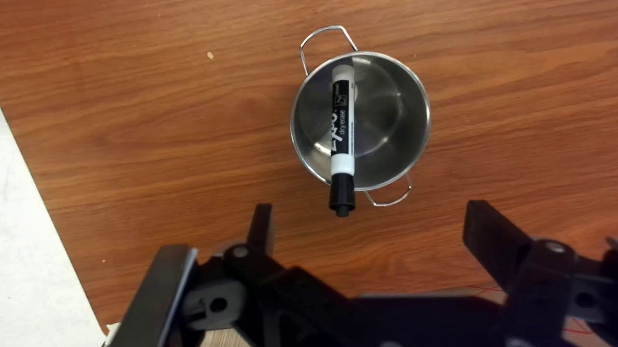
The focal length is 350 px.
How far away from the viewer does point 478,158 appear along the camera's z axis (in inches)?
12.76

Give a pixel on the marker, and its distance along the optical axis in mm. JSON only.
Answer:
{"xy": [343, 141], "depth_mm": 248}

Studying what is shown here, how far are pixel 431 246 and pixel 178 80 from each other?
0.28 metres

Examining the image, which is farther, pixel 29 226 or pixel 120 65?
pixel 29 226

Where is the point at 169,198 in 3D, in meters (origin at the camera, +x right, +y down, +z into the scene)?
(-0.133, 0.023, 0.335)

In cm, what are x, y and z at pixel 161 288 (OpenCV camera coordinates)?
(-4.0, 3.1, 9.5)

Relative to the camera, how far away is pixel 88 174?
1.070 ft

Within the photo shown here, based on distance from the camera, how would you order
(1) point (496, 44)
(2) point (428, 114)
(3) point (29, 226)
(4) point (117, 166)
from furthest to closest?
(3) point (29, 226) > (4) point (117, 166) > (1) point (496, 44) > (2) point (428, 114)

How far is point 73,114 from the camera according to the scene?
308mm

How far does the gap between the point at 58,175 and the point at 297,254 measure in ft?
0.77

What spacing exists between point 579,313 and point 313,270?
0.887 feet

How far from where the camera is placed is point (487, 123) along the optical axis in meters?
0.31

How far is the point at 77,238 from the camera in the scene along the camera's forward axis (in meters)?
0.35

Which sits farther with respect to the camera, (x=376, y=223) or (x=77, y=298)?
(x=77, y=298)

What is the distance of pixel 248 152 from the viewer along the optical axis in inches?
12.59

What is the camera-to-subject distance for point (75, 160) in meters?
0.32

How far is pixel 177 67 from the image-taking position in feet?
0.97

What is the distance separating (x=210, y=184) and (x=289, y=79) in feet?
0.40
